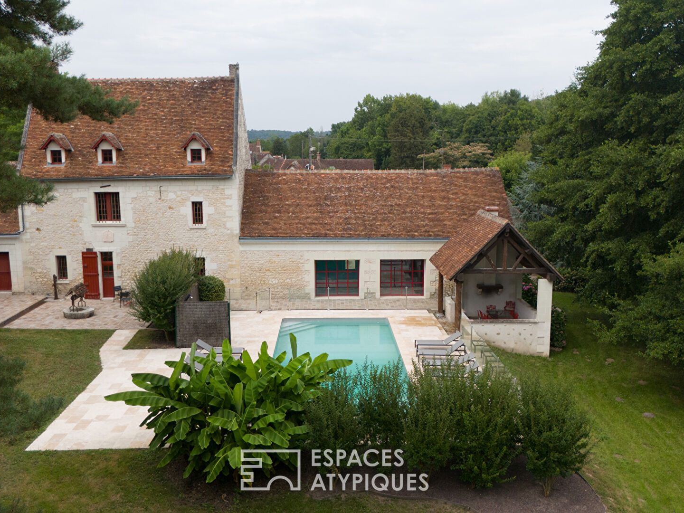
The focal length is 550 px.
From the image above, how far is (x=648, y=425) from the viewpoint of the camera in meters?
14.4

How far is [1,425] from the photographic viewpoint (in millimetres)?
6758

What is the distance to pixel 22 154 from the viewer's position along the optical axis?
22424 millimetres

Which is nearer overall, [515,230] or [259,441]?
[259,441]

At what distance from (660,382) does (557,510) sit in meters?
9.65

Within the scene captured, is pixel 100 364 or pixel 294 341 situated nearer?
pixel 294 341

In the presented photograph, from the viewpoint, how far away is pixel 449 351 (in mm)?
15674

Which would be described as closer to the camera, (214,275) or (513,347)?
(513,347)

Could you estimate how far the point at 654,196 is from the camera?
1640 centimetres

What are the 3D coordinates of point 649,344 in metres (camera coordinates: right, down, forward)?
(8.36, 2.38, 15.10)

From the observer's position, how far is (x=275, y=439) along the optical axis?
9.28 metres

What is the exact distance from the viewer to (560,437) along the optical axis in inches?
377

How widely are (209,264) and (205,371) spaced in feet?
43.0

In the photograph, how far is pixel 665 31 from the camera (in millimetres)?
16832

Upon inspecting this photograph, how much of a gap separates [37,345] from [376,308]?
1230cm

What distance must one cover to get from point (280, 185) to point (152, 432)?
14105mm

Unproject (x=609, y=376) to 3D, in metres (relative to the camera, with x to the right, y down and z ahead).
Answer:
(8.44, 3.80, 17.49)

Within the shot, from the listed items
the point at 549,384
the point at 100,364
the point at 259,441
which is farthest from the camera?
the point at 100,364

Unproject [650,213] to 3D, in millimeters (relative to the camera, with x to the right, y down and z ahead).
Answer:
(9246, -1276, 16638)

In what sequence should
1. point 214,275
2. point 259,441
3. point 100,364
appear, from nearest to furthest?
point 259,441
point 100,364
point 214,275

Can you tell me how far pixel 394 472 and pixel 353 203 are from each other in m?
14.7

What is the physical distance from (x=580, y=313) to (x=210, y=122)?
1743cm

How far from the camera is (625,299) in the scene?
19.0 meters
